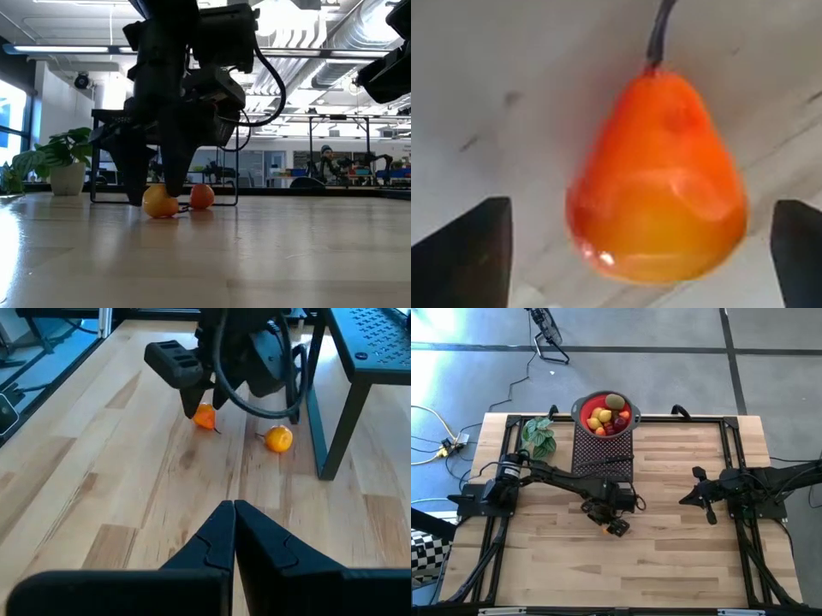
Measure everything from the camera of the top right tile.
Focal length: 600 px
Please report the distance between the lens and the point at (x=644, y=105). (in centimetres) Round it. Spell it out. ten centimetres
Please report the distance between the lens and the orange pear at (x=653, y=185). (in centimetres) Round it. Spell it out. ten centimetres
Please report the distance between the lens and the point at (x=560, y=219). (in centimetres) Round it. Spell it out. thirteen centimetres
Please report the distance between the lens and the point at (x=474, y=143). (in centimetres) Round it. Spell it out. eleven centimetres
Please report the distance between the lens and the point at (x=485, y=204). (in centimetres) Round it. Spell it out. ten centimetres
Please report the distance between the lens and the point at (x=694, y=265). (in centimetres) Round it. Spell it out. ten centimetres
Report the depth value at the point at (x=558, y=279). (in centimetres) Round it. Spell it out. fourteen centimetres
